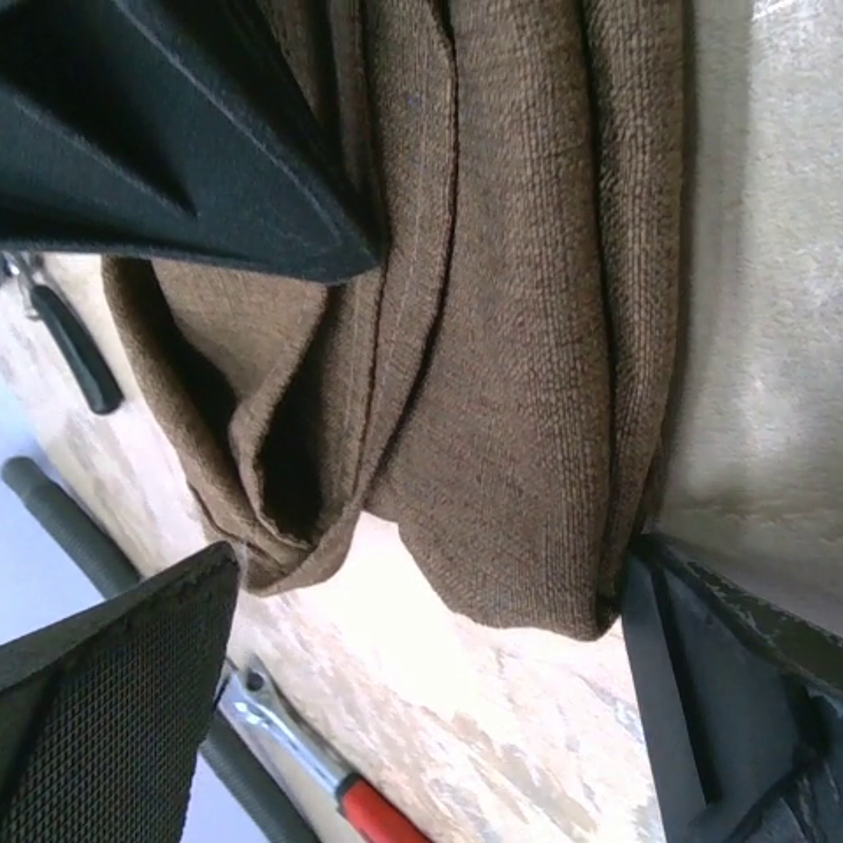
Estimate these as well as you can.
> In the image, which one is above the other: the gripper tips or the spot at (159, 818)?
The gripper tips.
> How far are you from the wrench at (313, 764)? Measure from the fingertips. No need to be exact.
0.28 m.
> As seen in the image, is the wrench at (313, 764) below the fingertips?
Yes.
